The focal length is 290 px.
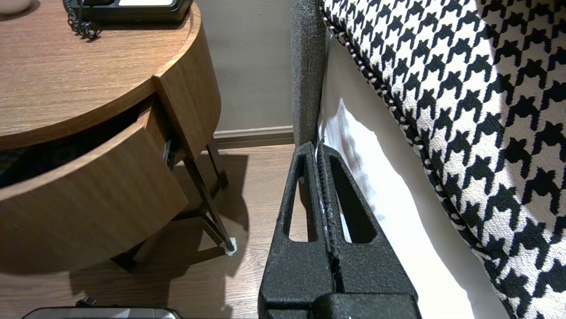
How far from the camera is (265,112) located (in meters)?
0.943

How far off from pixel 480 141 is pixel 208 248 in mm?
782

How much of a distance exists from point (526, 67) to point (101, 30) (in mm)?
517

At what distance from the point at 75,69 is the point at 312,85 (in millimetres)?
329

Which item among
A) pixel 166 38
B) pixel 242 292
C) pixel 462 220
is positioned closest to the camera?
pixel 462 220

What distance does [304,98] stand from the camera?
48.3 centimetres

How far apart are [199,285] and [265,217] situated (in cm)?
27.0

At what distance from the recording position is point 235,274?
77.5 centimetres

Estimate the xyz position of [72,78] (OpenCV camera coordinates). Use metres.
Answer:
(-0.265, -0.101, 0.345)

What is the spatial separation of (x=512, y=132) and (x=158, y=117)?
0.361 meters

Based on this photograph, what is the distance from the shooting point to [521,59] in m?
0.191

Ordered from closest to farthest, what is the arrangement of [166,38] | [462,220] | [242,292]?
[462,220] < [166,38] < [242,292]

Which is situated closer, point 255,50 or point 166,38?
point 166,38

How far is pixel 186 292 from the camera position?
2.453 feet

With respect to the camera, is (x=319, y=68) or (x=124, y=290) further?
(x=124, y=290)

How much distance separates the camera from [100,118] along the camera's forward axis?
306 millimetres

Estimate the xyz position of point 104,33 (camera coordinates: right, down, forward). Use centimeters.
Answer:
(-27.1, -18.8, 41.6)

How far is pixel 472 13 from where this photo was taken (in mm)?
217

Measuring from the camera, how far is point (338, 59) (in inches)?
15.53

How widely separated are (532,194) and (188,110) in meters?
0.384

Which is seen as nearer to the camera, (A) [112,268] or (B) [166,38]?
(B) [166,38]

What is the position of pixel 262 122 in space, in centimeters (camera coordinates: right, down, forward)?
(-8.0, -13.0, 97.7)

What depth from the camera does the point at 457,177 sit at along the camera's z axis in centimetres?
19.7
